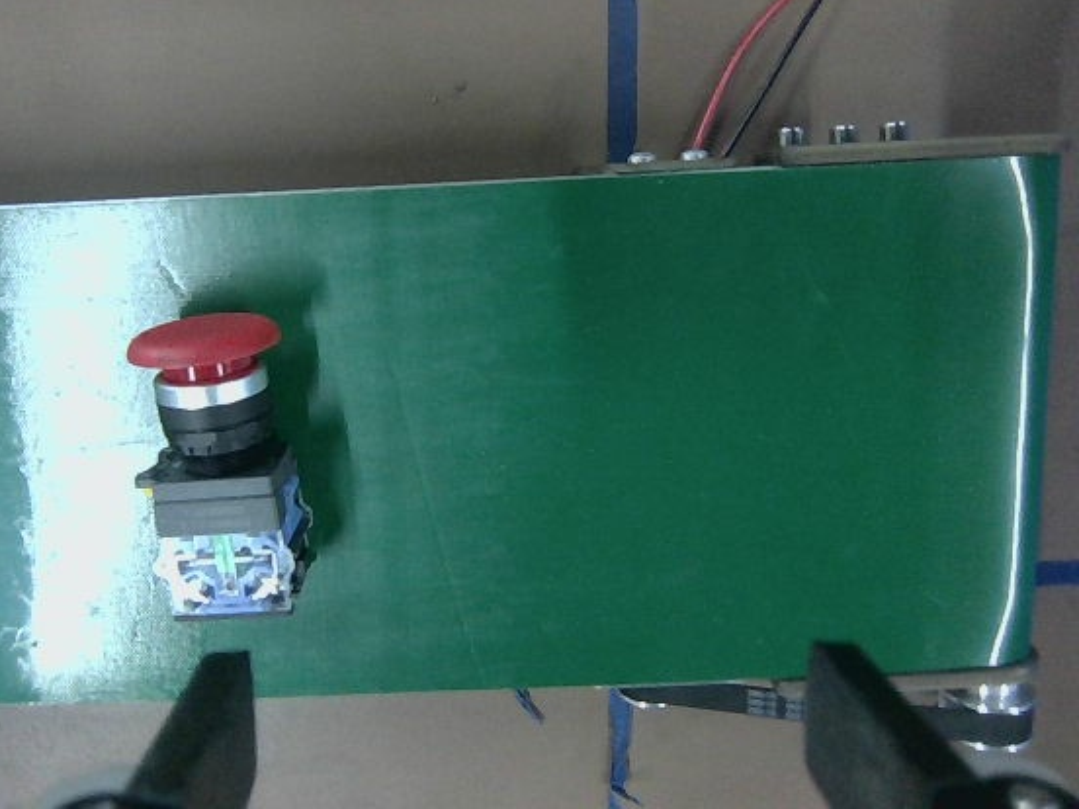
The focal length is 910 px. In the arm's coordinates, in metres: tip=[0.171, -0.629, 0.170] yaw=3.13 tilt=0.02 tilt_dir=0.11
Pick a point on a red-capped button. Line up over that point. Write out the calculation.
Red-capped button: at (208, 348)
Where the gripper would land: (505, 496)
Offset right in the image ≈ -0.077 m
Offset up in the image ≈ 0.048 m
Image right, in the arm's axes = (cos(yaw), sin(yaw)) = (cos(3.13), sin(3.13)) = (-1.000, 0.012)
Image up, in the arm's axes = (-sin(yaw), cos(yaw)) = (-0.012, -1.000)
Move = offset right × image right + offset up × image up = -0.077 × (-1.000, 0.012) + 0.048 × (-0.012, -1.000) = (0.076, -0.049) m
New position = tip + move = (0.171, -0.629) + (0.076, -0.049) = (0.247, -0.678) m
Length of the move = √(0.076² + (-0.049)²) = 0.090 m
Lined up before moving (within 0.02 m)? 0.090 ≥ 0.02, so no
